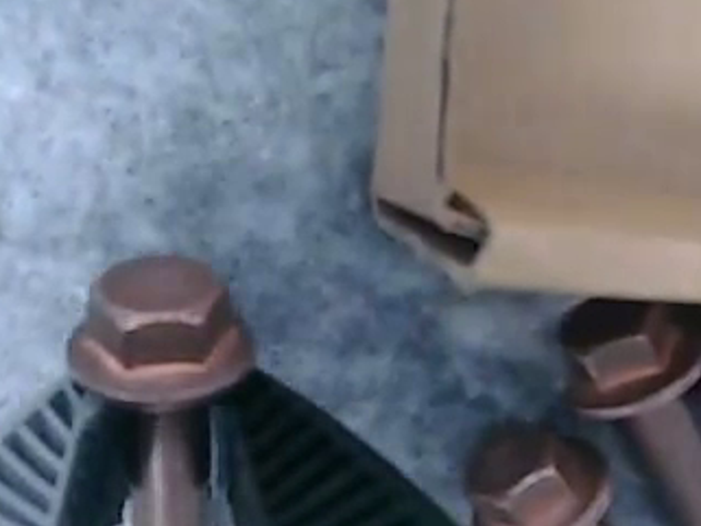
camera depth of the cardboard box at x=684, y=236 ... 93 millimetres
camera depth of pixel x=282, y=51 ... 124 millimetres
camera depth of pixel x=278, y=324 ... 130 millimetres
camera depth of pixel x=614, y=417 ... 128 millimetres
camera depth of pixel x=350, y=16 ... 125 millimetres
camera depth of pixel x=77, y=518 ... 97 millimetres
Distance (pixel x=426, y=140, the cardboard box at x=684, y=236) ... 25 millimetres
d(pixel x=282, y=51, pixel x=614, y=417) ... 62 millimetres
